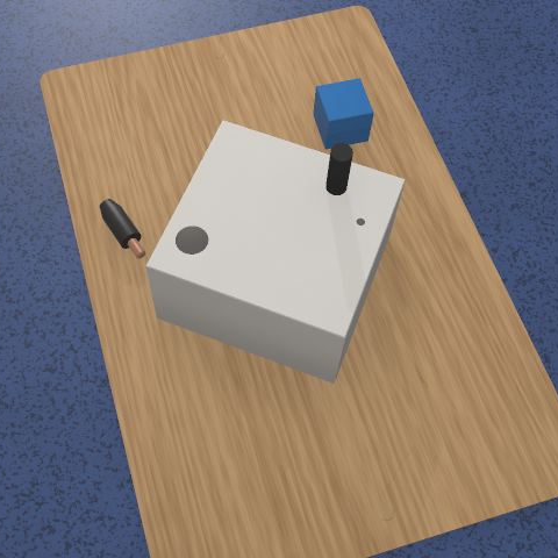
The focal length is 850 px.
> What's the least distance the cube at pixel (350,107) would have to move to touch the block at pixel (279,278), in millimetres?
42 millimeters
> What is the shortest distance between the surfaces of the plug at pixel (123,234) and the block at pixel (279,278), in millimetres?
19 millimeters
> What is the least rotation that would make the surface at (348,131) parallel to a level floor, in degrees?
90°
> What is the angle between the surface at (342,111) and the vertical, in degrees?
90°
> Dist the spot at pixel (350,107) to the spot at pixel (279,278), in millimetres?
132 millimeters
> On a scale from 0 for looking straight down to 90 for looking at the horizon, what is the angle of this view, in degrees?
28°
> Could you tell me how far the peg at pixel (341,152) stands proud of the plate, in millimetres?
27 millimeters
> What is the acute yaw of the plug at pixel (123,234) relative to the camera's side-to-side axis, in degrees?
56°
